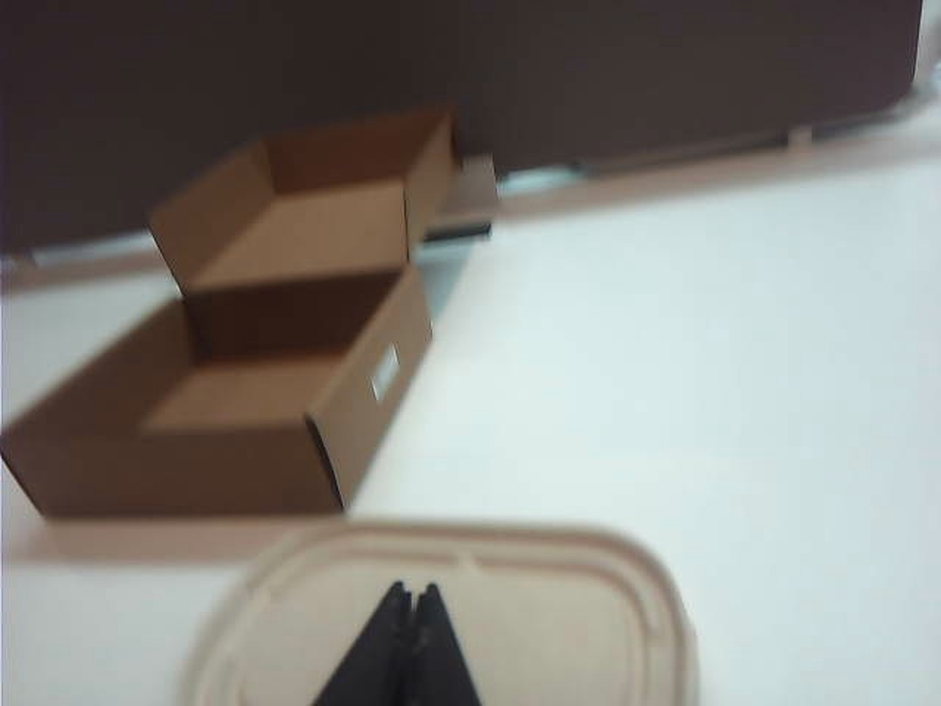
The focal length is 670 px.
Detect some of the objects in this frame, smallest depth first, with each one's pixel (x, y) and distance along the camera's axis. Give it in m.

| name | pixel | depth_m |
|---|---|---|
| beige oval tray | [538, 617] | 0.275 |
| brown cardboard box | [299, 330] | 0.524 |

